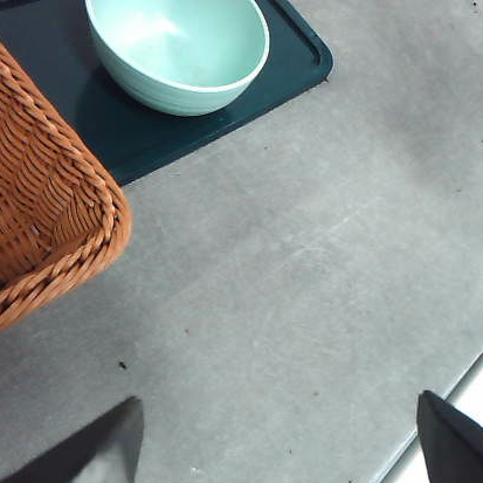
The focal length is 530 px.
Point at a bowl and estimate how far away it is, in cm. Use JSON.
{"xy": [184, 57], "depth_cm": 40.5}
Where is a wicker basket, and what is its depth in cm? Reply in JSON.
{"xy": [43, 215], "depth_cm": 30.2}
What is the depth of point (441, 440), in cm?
10.4
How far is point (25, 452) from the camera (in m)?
0.272
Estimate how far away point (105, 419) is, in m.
0.107
